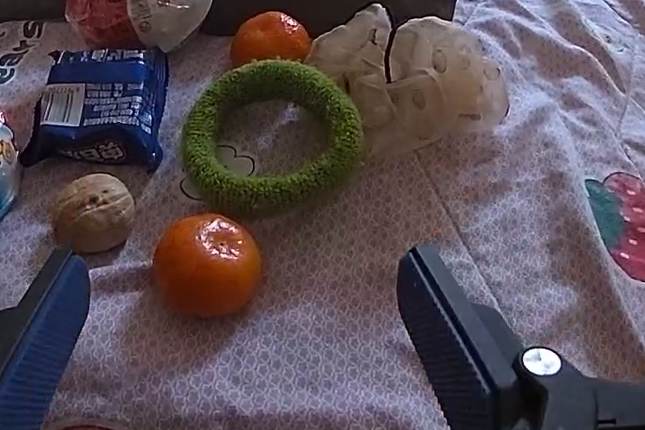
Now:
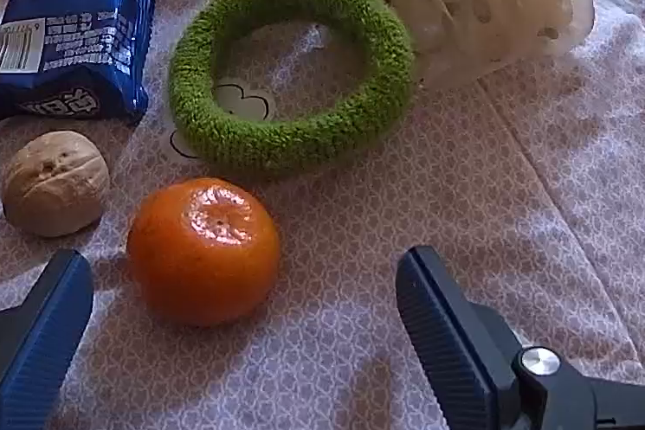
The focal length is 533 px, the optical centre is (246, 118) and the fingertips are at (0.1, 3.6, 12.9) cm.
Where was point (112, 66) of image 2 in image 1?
[138, 126]
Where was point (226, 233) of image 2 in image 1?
[226, 251]
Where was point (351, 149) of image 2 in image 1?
[314, 198]
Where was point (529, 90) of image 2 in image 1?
[453, 159]
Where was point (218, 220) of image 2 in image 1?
[220, 242]
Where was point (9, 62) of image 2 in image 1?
[54, 116]
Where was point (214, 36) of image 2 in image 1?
[217, 109]
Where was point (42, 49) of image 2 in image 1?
[82, 109]
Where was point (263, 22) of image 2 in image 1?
[253, 100]
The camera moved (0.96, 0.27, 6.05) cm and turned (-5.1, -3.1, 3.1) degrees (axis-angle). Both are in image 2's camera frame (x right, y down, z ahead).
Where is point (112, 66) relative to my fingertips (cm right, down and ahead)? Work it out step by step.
Same point in image 1: (138, 126)
Lens distortion: small
Without the rotation = (138, 126) rotated by (5.1, 3.1, -3.1) degrees = (167, 84)
Shift in x = 167 - 112 = 55 px
Pixels from centre = 167 - 246 = -79 px
Depth = (focal length * move right - pixels from centre * move ahead) / shift = (533 * 0.96 - (-79) * 6.05) / 55 = (511.68 - (-477.95)) / 55 = 989.63 / 55 = 18.0 cm
Right of the camera ≈ -4.7 cm
Down from the camera ≈ -1.8 cm
From the fingertips = (right, down, depth) - fingertips = (-4.7, -1.8, 18.0) - (0.1, 3.6, 12.9) = (-4.8, -5.4, 5.1) cm
Between the fingers? no
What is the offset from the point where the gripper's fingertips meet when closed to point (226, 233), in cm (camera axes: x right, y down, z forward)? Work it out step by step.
Same point in image 1: (226, 251)
Lens distortion: small
Without the rotation = (226, 251) rotated by (5.1, 3.1, -3.1) degrees = (261, 202)
Shift in x = 261 - 226 = 35 px
Pixels from centre = 261 - 246 = 15 px
Depth = (focal length * move right - pixels from centre * move ahead) / shift = (533 * 0.96 - 15 * 6.05) / 35 = (511.68 - 90.75) / 35 = 420.93 / 35 = 12.0 cm
Right of the camera = (x - centre x) * depth / focal length = (226 - 246) * 12.0 / 533 = -0.5 cm
Down from the camera = (y - centre y) * depth / focal length = (233 - 118) * 12.0 / 533 = 2.6 cm
From the fingertips = (right, down, depth) - fingertips = (-0.5, 2.6, 12.0) - (0.1, 3.6, 12.9) = (-0.6, -1.0, -0.9) cm
Between the fingers? maybe
